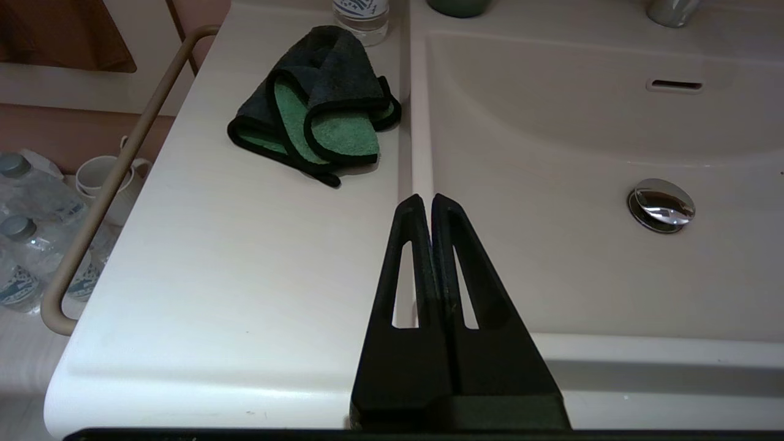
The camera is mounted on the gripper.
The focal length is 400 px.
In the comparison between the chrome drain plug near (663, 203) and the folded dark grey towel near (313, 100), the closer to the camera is the folded dark grey towel.
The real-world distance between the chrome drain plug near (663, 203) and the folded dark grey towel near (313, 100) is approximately 39 centimeters.
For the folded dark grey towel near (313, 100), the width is 13 centimeters.
